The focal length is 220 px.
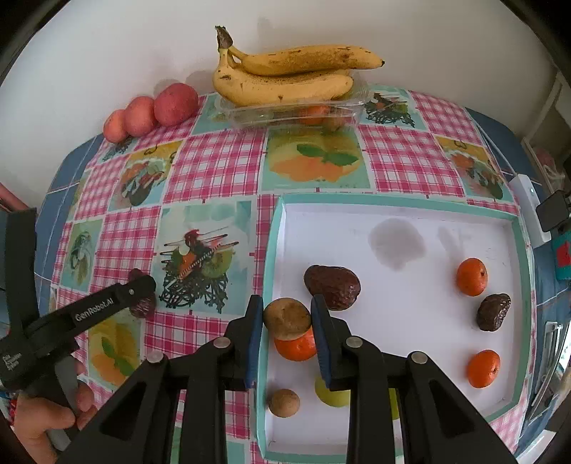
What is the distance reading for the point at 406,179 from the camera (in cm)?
20.7

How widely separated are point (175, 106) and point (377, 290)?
0.369 m

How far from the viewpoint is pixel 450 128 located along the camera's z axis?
0.793ft

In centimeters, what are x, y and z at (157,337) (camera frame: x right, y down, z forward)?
(-13.2, 9.6, 18.6)

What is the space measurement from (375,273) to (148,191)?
0.287 metres

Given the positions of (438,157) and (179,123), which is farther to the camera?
(179,123)

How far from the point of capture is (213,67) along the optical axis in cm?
27.9

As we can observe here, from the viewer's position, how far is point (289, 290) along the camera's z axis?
0.610 ft

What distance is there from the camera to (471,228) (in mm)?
180

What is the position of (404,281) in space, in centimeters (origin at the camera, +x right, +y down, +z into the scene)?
(10.9, 3.2, 17.5)

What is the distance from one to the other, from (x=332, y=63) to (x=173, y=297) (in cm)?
32.2

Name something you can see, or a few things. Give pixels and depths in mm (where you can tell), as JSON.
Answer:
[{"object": "clear plastic box", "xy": [292, 112]}, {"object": "tangerine", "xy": [296, 346], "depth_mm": 143}, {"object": "green fruit", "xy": [330, 396], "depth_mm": 126}, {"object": "small brown kiwi", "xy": [287, 318], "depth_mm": 108}, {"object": "bananas", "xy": [285, 81], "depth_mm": 209}, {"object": "white tray", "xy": [399, 214], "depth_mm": 193}]

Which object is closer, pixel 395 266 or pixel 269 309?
pixel 269 309

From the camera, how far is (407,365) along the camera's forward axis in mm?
62

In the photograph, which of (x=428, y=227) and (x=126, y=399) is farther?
(x=428, y=227)

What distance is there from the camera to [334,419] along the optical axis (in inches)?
5.64

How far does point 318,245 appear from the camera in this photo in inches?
7.71

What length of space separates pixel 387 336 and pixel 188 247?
0.212 metres
